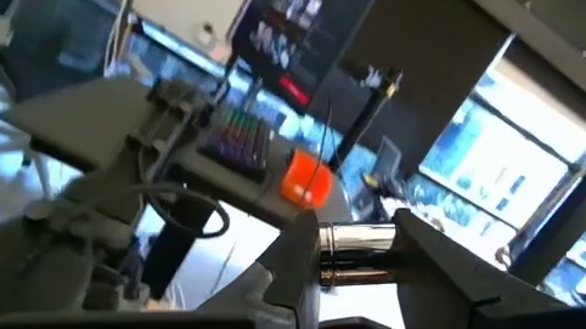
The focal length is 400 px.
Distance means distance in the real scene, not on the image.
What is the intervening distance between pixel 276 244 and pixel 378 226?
0.094 ft

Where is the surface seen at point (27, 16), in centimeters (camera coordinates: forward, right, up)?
(205.8, -133.4, 74.9)

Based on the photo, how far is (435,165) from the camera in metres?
3.514

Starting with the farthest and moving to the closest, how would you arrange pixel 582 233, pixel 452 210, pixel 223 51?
pixel 452 210 → pixel 223 51 → pixel 582 233

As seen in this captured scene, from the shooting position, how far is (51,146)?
2.536 feet

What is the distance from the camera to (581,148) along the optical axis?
3.453 metres

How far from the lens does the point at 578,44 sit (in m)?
3.159

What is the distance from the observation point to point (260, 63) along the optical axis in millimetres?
1022

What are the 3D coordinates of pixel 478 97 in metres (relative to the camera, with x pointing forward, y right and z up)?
(3.318, 1.621, 0.585)

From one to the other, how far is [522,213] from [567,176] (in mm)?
535

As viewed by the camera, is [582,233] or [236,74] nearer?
[582,233]

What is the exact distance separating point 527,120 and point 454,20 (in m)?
1.156

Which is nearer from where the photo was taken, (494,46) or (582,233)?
(582,233)

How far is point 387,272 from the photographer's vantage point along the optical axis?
0.095 meters

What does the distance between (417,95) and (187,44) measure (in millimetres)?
1860

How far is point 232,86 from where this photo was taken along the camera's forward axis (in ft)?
9.278

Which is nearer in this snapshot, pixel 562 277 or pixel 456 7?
pixel 456 7

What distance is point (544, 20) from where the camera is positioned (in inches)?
122.23

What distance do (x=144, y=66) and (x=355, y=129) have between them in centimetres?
172.8

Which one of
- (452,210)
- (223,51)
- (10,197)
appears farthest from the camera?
(452,210)

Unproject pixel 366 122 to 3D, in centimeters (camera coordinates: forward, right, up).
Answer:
(129.3, 24.6, 14.1)

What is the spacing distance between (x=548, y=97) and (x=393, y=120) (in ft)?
4.698

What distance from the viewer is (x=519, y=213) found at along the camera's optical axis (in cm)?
364.5
